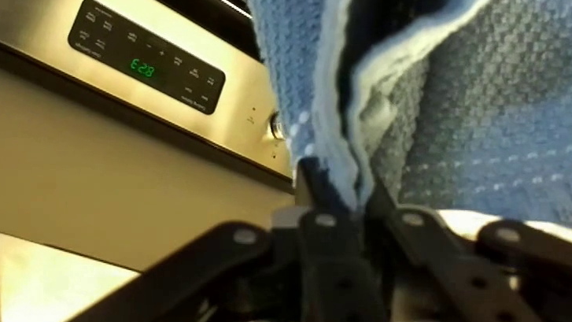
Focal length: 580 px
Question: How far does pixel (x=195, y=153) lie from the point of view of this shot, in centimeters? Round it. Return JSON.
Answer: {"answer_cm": 91}

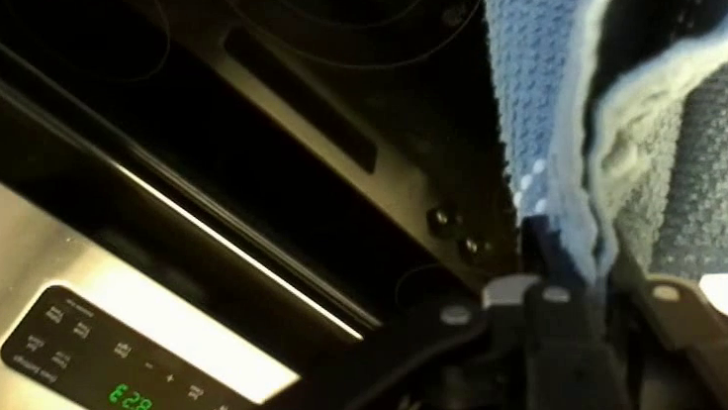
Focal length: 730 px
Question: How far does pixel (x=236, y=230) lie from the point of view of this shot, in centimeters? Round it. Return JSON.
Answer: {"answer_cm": 81}

